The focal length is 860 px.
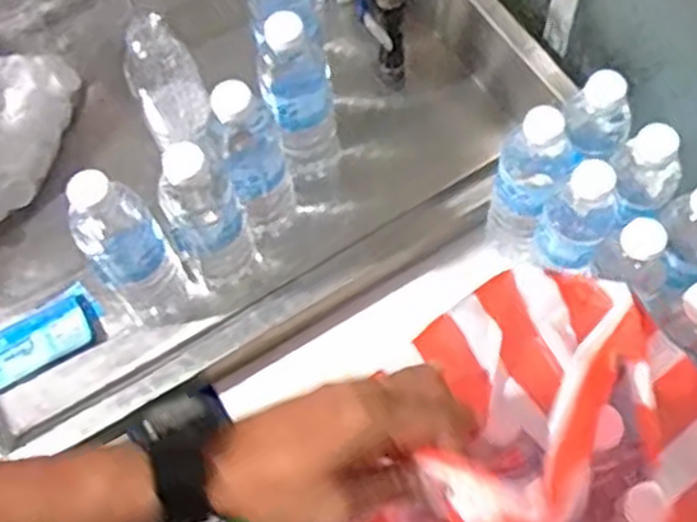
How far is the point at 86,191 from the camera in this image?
0.626 meters

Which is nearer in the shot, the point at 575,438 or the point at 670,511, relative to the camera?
the point at 575,438

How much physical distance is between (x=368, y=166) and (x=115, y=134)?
0.260 meters

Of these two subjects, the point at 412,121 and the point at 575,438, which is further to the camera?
the point at 412,121

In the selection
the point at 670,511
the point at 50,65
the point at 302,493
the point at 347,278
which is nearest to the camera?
the point at 302,493

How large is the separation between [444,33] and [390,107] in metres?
0.099

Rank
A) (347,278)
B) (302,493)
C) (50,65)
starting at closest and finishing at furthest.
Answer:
(302,493) < (347,278) < (50,65)

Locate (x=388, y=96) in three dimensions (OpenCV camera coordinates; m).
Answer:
(0.042, -0.173, 0.907)

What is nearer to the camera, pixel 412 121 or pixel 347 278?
pixel 347 278

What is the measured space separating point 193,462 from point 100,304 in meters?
0.389

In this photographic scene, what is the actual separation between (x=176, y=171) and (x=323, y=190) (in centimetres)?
23.8

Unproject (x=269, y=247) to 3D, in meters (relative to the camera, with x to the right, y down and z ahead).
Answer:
(-0.075, -0.013, 0.826)

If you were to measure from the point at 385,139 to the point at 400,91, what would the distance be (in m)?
0.066

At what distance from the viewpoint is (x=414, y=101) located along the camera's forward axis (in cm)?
90.9

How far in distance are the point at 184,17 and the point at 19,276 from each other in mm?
338

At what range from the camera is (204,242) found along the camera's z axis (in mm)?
699

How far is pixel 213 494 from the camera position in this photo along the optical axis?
1.461 ft

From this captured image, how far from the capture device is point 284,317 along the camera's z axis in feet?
2.590

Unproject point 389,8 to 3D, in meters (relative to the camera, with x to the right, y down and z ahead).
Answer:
(0.038, -0.236, 0.807)

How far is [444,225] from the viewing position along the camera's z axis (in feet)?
2.702

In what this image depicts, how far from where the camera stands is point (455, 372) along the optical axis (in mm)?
567

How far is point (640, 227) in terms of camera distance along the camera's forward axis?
0.633m

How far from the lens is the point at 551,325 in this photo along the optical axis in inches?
23.05
